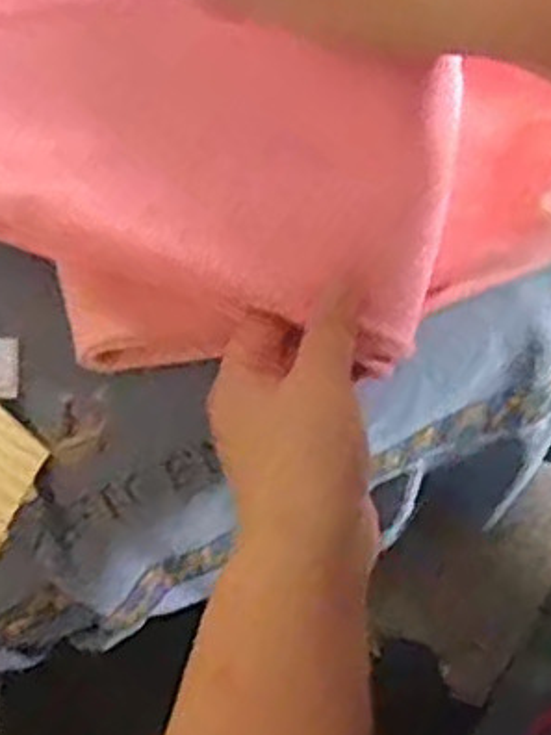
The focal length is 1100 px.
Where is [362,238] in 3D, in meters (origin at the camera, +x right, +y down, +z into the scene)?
(0.035, -0.052, 0.441)

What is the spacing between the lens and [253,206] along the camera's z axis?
44.5 cm

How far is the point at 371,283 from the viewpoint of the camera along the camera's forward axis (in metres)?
0.441

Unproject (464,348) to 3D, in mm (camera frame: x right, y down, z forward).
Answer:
(86, -9, 495)

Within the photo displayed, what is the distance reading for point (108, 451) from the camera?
18.88 inches

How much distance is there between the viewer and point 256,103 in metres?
0.449

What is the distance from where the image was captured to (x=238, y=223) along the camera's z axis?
0.445 m

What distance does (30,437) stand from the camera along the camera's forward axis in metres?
0.467

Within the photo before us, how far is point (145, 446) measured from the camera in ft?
1.597

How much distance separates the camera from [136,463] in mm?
484

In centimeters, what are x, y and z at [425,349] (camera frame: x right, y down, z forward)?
(6.7, -0.8, 48.8)

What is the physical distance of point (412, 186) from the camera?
0.439m
